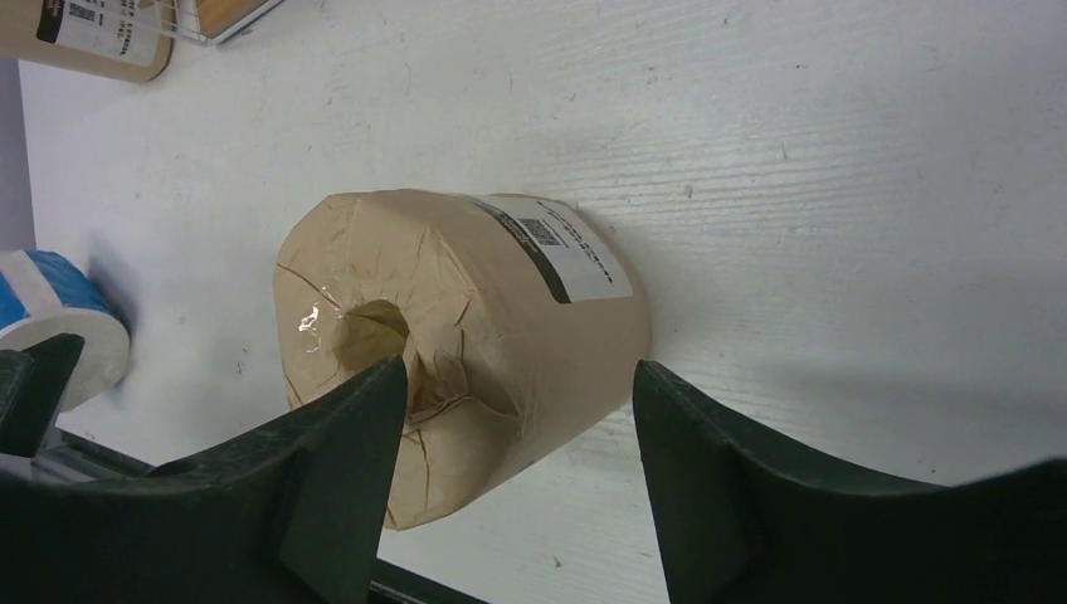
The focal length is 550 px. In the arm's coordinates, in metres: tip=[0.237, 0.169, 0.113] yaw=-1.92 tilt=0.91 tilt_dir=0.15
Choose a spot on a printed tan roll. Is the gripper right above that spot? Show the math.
Printed tan roll: at (480, 286)
Where the gripper would land: (526, 365)
Error right in the picture ~ -0.010 m
Error up in the picture ~ 0.022 m
Picture right, in the arm's axes = (cos(yaw), sin(yaw)) = (cos(-1.92), sin(-1.92)) = (-0.342, -0.940)
Picture up, in the arm's axes = (-sin(yaw), cos(yaw)) = (0.940, -0.342)
Move = error right * picture right + error up * picture up = -0.010 * (-0.342, -0.940) + 0.022 * (0.940, -0.342) = (0.024, 0.002) m
New position = tip + move = (0.237, 0.169) + (0.024, 0.002) = (0.261, 0.171) m
Length of the move = sqrt(0.024**2 + 0.002**2) = 0.024 m
Lined up (within 0.02 m)? 0.024 >= 0.02, so no
